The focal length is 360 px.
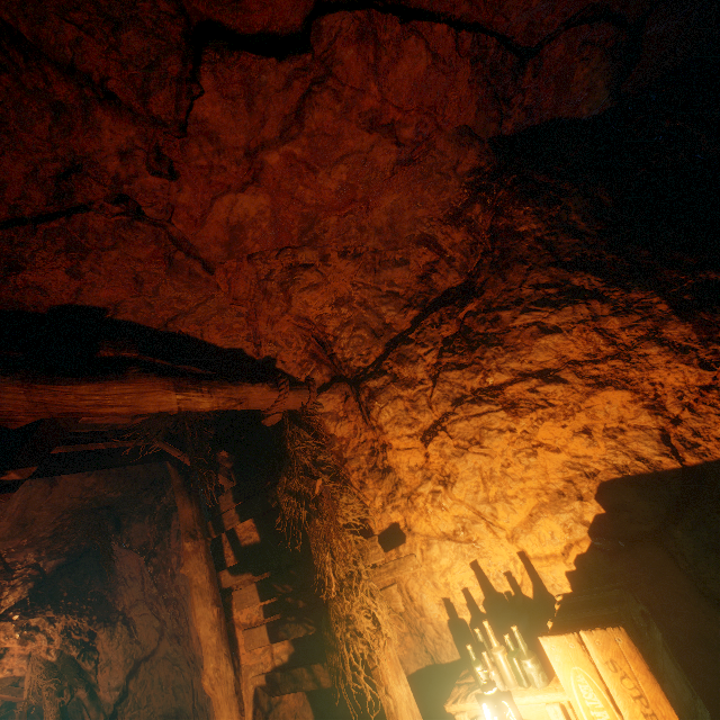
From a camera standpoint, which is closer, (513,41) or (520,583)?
(513,41)

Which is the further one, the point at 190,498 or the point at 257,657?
the point at 190,498

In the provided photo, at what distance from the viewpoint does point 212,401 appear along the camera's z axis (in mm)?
3217

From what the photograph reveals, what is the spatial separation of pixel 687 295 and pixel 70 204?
168 inches

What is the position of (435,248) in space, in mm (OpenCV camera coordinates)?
(791, -1165, 3748)

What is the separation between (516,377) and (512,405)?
0.27m

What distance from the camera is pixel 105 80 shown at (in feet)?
5.51

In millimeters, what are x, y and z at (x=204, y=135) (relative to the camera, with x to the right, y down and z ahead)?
(-889, -1281, 2055)

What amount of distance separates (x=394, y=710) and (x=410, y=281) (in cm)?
410

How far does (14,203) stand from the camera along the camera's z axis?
6.50 ft

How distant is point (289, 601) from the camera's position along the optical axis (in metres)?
4.46

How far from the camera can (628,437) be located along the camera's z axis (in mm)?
2928

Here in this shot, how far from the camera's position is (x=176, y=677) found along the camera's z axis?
6.48 meters

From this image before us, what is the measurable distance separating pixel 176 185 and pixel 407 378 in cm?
269

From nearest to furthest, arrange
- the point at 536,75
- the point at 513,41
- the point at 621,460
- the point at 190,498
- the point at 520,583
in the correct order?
the point at 513,41, the point at 536,75, the point at 621,460, the point at 520,583, the point at 190,498

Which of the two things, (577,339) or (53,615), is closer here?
(577,339)

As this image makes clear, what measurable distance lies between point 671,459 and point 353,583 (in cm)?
295

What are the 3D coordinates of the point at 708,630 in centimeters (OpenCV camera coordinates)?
(253, 197, 262)

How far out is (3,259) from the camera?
7.20 feet

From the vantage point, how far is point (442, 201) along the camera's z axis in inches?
132

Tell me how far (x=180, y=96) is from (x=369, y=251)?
6.71 ft

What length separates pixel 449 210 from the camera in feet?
11.2

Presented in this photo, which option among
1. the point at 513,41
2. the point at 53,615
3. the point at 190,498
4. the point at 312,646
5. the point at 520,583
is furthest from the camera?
the point at 53,615
